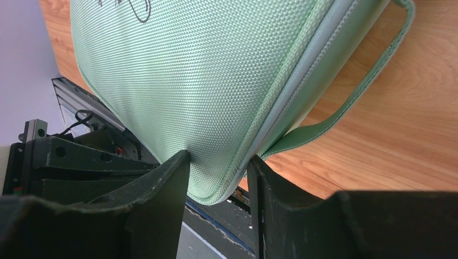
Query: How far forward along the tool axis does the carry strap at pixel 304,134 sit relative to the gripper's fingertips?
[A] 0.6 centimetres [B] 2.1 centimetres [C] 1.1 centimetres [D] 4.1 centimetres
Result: [B] 2.1 centimetres
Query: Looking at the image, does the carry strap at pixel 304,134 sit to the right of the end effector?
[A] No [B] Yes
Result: [B] Yes
